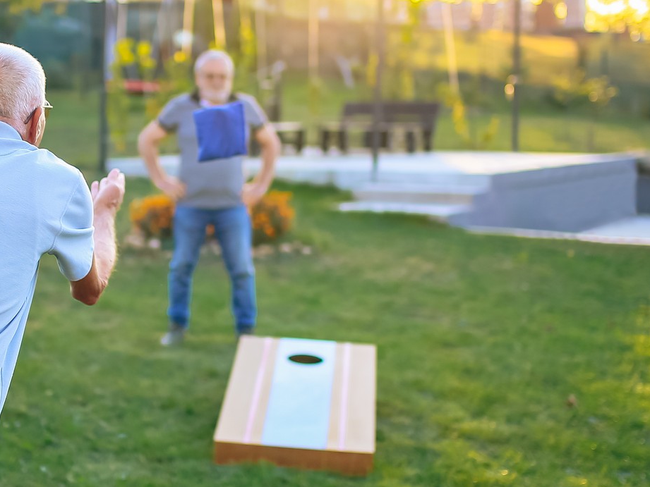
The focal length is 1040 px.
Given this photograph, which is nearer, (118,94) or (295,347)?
(295,347)

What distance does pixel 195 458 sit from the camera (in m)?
5.05

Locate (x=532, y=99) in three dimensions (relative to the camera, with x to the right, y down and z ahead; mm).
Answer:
(5719, -3950, 29222)

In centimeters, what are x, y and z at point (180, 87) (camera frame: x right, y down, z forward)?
(-191, -204, 1385)

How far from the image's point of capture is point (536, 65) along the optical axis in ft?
95.3

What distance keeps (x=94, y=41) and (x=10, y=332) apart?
24.2 m

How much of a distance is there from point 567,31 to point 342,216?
20620 millimetres

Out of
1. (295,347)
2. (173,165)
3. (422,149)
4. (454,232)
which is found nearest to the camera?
(295,347)

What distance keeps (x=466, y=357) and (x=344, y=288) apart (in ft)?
7.04

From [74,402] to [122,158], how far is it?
31.6ft

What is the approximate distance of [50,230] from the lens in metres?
2.37

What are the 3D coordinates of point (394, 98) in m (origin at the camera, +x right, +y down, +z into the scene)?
(1.27, -2.67, 19.53)

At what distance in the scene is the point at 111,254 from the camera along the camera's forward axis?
2.73m

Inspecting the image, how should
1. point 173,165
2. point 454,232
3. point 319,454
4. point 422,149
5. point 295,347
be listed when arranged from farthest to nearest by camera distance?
point 422,149 → point 173,165 → point 454,232 → point 295,347 → point 319,454

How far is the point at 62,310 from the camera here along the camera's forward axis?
7.90m

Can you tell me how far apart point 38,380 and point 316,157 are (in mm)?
10223

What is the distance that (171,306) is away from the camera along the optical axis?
6.98m

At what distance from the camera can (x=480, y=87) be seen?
93.8 feet

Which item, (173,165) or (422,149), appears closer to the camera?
(173,165)

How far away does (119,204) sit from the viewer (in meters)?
2.69

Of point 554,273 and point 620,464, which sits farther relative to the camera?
point 554,273

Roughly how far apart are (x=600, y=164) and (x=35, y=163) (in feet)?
45.6

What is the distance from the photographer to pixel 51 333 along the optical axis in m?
7.16
